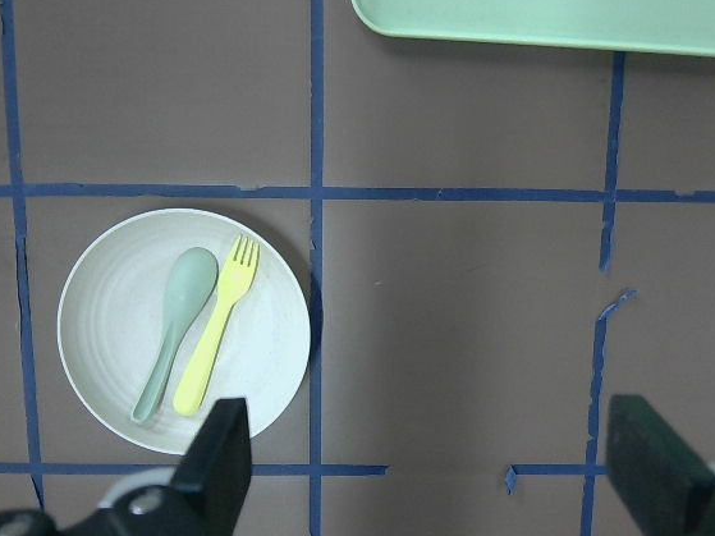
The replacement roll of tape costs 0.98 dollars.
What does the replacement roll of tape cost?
0.98 dollars
Give the 3D distance separating the plate @ column 106, row 335 and the fork @ column 216, row 326. Answer in inches.
3.7
What's the depth of pixel column 427, row 397 in this frame? Answer in inches.
19.8
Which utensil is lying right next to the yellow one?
A pale green spoon is lying next to the yellow fork.
Range to the plate @ column 106, row 335? Answer in inches.
19.7
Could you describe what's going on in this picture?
A white plate holding a green spoon and a yellow fork sits on a grey-brown surface marked with a grid of blue tape. Part of a light green tray-like object shows at the top, and dark gripper fingers reach in from the bottom corners.
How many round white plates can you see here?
There is one round white plate.
So how far away from us is the fork @ column 216, row 326 in this picture? Answer in inches.
19.3
